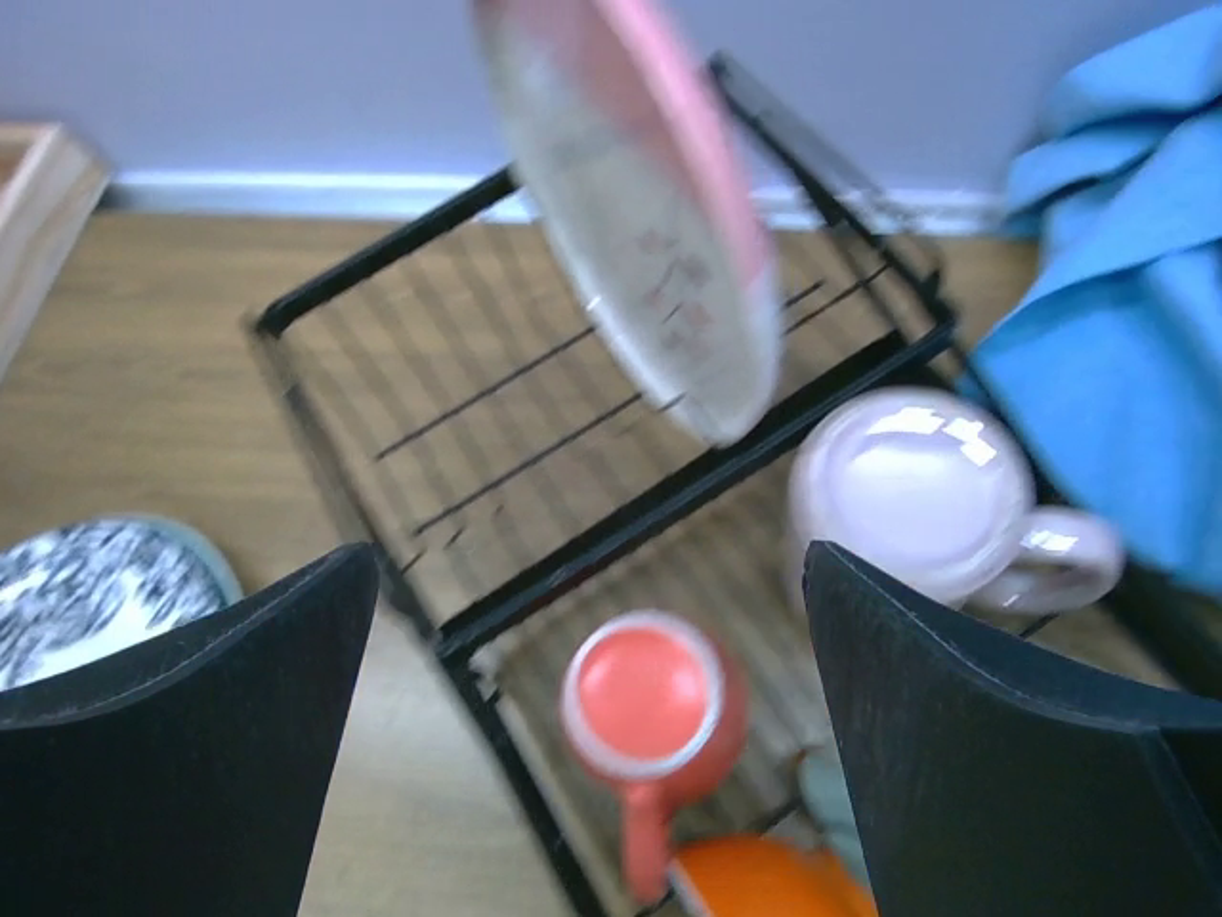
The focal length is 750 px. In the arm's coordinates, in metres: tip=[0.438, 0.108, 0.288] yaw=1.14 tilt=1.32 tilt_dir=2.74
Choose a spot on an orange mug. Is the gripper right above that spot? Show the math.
Orange mug: pixel (652, 696)
Spot straight below the gripper: (656, 681)
Offset right in the picture ≈ -0.002 m
Offset up in the picture ≈ -0.005 m
Picture right, in the arm's axes = (cos(yaw), sin(yaw)) = (cos(1.14), sin(1.14)) = (0.418, 0.909)
Picture up, in the arm's axes = (-sin(yaw), cos(yaw)) = (-0.909, 0.418)
Move = offset right * picture right + offset up * picture up = -0.002 * (0.418, 0.909) + (-0.005) * (-0.909, 0.418) = (0.004, -0.004) m
New position = tip + move = (0.438, 0.108) + (0.004, -0.004) = (0.442, 0.104) m
Distance to move = sqrt(0.004^2 + (-0.004)^2) = 0.006 m
Lined up (within 0.02 m)? 0.006 < 0.02, so yes
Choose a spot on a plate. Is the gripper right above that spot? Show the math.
Plate: pixel (625, 161)
Spot straight below the gripper: (656, 681)
Offset right in the picture ≈ 0.005 m (measured in the arm's xy plane; from this camera angle, the point appears left of the landing spot)
Offset up in the picture ≈ 0.165 m
Picture right, in the arm's axes = (cos(yaw), sin(yaw)) = (cos(1.14), sin(1.14)) = (0.418, 0.909)
Picture up, in the arm's axes = (-sin(yaw), cos(yaw)) = (-0.909, 0.418)
Move = offset right * picture right + offset up * picture up = 0.005 * (0.418, 0.909) + 0.165 * (-0.909, 0.418) = (-0.148, 0.074) m
New position = tip + move = (0.438, 0.108) + (-0.148, 0.074) = (0.290, 0.182) m
Distance to move = sqrt((-0.148)^2 + 0.074^2) = 0.165 m
Lined up (within 0.02 m)? 0.165 >= 0.02, so no
